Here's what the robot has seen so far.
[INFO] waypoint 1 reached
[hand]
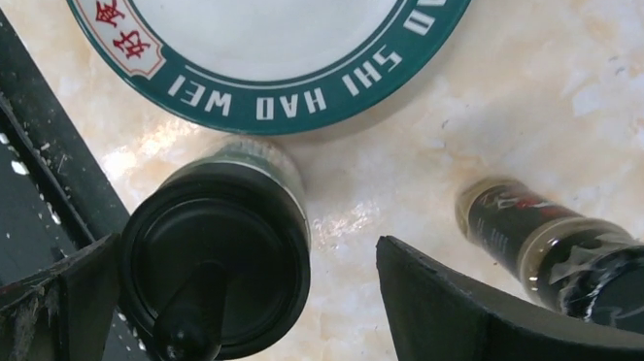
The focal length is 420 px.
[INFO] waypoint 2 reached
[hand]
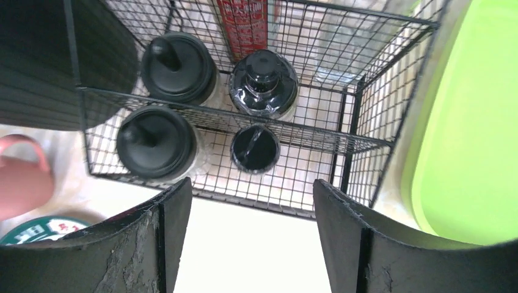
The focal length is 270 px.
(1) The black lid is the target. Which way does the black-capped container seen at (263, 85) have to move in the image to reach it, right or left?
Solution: left
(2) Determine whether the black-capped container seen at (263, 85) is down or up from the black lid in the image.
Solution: up
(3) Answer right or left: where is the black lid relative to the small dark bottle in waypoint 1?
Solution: left
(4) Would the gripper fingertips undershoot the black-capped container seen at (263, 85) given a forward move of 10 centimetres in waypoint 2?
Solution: no
